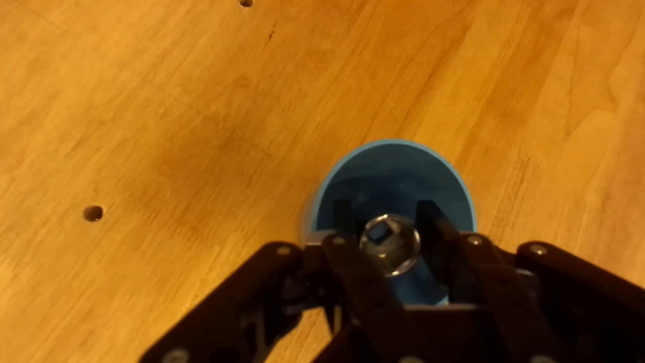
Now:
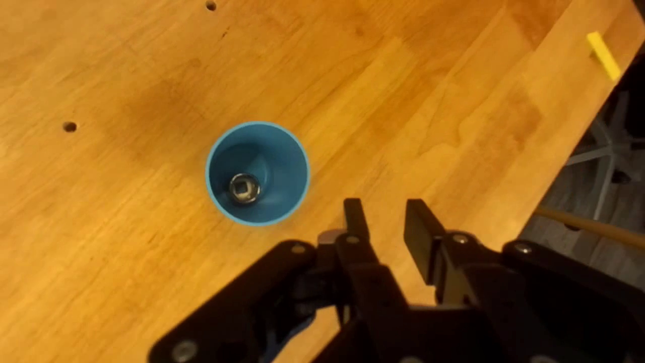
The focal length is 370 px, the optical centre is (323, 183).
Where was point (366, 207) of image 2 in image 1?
[516, 226]
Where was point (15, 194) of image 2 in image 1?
[37, 329]
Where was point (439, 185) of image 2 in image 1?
[607, 171]
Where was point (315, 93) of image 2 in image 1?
[409, 84]
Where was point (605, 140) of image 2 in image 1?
out of view
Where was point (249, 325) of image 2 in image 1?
on the gripper
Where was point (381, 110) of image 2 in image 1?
[501, 86]
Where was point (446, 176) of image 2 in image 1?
[612, 155]
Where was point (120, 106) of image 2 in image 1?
[156, 167]
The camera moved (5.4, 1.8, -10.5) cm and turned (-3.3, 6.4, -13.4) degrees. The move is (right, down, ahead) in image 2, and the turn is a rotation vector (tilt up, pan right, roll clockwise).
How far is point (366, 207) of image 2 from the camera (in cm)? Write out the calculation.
Same point in image 1: (516, 226)
Lens distortion: small
With the camera's turn undone = (516, 226) rotated by (3.3, -6.4, 13.4) degrees = (453, 240)
Disparity in x = 453 - 366 = 87 px
Pixels from centre = 453 - 323 = 130 px
Depth = (focal length * move right - pixels from centre * move ahead) / disparity = (370 * 5.4 - 130 * (-10.5)) / 87 = (1998 - (-1365)) / 87 = 3363 / 87 = 38.7 cm
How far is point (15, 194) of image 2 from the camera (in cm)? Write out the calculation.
Same point in image 1: (37, 329)
Lens distortion: small
With the camera's turn undone = (37, 329) rotated by (3.3, -6.4, 13.4) degrees = (-57, 238)
Disparity in x = -57 - 15 = -72 px
Pixels from centre = -57 - 323 = -380 px
Depth = (focal length * move right - pixels from centre * move ahead) / disparity = (370 * 5.4 - (-380) * (-10.5)) / (-72) = (1998 - 3990) / (-72) = -1992 / (-72) = 27.7 cm
